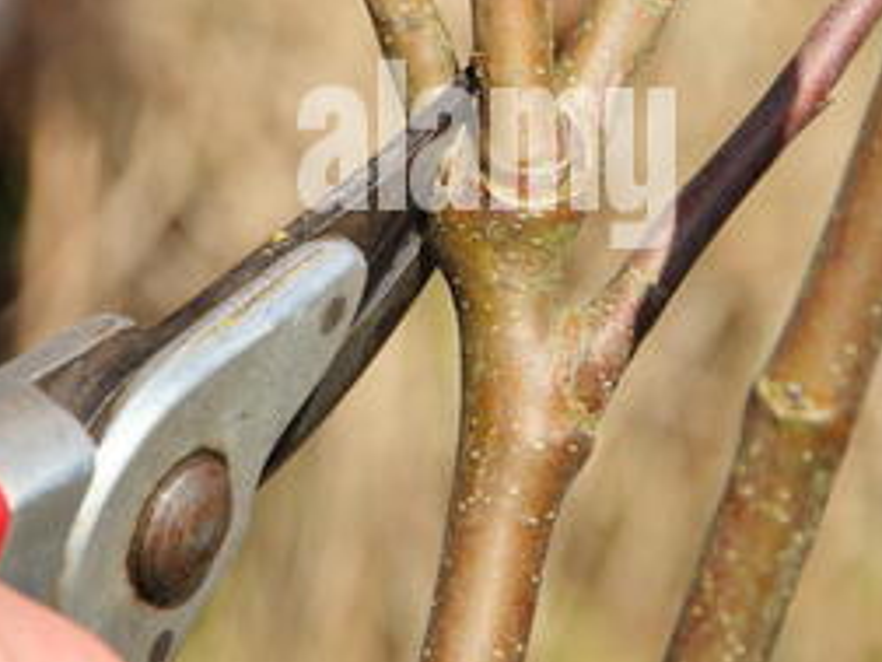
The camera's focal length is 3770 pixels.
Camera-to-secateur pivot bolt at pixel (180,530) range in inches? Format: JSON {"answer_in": 14.5}
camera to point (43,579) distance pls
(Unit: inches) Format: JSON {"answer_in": 14.0}
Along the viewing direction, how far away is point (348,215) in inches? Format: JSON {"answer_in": 15.1}
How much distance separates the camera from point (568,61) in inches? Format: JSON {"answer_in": 14.5}
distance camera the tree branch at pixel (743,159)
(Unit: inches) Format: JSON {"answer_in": 14.5}
